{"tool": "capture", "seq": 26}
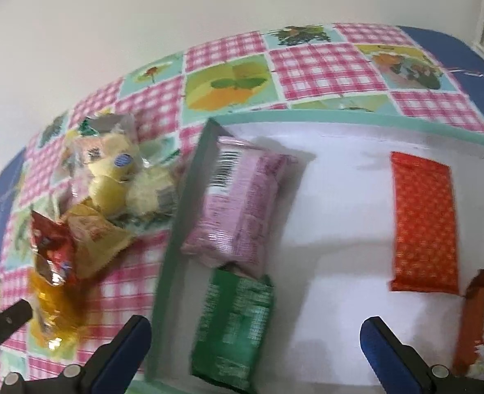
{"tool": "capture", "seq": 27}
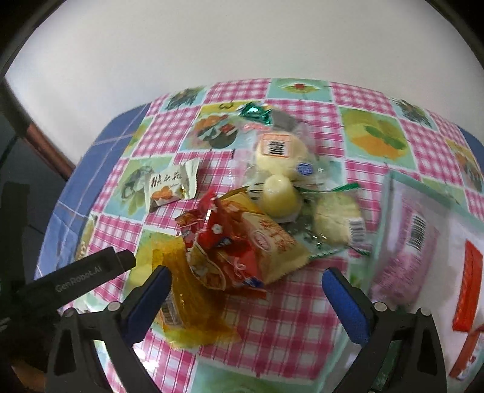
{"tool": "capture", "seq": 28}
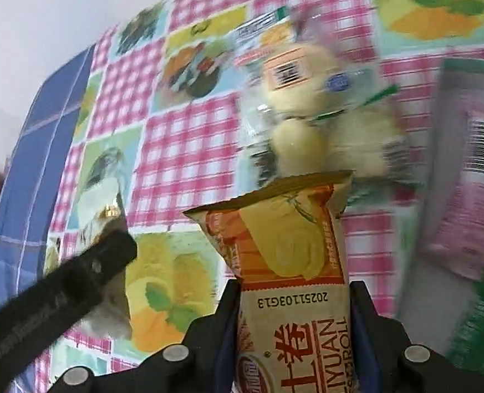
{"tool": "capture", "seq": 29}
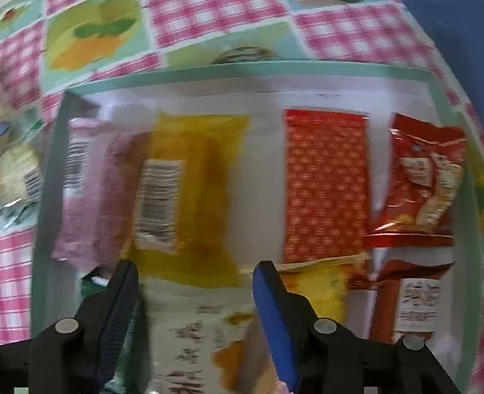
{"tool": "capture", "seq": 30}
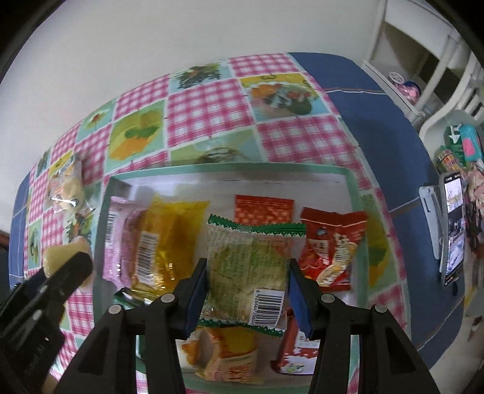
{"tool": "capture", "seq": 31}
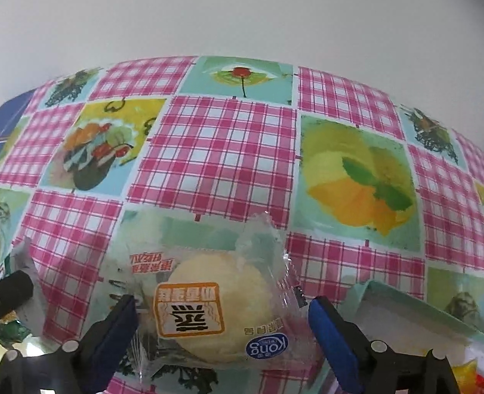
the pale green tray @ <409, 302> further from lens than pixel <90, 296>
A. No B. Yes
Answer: A. No
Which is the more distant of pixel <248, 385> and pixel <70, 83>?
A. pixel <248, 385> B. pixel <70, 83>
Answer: B. pixel <70, 83>
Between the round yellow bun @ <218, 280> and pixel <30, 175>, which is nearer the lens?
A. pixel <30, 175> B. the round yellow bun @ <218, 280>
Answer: B. the round yellow bun @ <218, 280>
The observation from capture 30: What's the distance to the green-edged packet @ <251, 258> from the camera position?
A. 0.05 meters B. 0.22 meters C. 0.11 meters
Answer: C. 0.11 meters
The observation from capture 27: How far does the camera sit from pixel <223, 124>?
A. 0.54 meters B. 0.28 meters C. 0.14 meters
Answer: B. 0.28 meters
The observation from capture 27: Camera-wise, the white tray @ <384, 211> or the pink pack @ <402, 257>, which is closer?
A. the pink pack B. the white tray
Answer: A. the pink pack
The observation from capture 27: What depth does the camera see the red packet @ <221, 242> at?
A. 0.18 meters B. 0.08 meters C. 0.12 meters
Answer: C. 0.12 meters
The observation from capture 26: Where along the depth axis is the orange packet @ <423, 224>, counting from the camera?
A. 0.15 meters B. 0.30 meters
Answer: A. 0.15 meters
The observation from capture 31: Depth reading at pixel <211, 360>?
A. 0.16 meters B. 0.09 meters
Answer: B. 0.09 meters
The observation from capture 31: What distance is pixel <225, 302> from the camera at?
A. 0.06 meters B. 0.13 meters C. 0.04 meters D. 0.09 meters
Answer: D. 0.09 meters
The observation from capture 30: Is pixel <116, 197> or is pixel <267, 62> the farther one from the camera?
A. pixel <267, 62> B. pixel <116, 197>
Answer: A. pixel <267, 62>
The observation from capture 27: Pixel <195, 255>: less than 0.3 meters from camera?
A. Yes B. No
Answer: A. Yes
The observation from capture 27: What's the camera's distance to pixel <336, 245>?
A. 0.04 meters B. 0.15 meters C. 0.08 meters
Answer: B. 0.15 meters
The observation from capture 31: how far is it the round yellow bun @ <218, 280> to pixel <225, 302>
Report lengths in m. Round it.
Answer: 0.01 meters
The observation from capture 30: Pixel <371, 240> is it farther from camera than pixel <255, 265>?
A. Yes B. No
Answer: A. Yes
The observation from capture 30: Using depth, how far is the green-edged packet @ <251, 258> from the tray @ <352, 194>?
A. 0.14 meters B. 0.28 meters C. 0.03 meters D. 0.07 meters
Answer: A. 0.14 meters
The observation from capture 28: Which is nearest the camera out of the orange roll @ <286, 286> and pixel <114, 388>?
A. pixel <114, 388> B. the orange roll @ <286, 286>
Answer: A. pixel <114, 388>
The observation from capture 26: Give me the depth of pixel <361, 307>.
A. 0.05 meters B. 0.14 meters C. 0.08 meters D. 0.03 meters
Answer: B. 0.14 meters
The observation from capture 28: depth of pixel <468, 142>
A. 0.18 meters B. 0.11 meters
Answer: A. 0.18 meters
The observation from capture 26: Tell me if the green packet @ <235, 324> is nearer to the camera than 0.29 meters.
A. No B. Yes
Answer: B. Yes
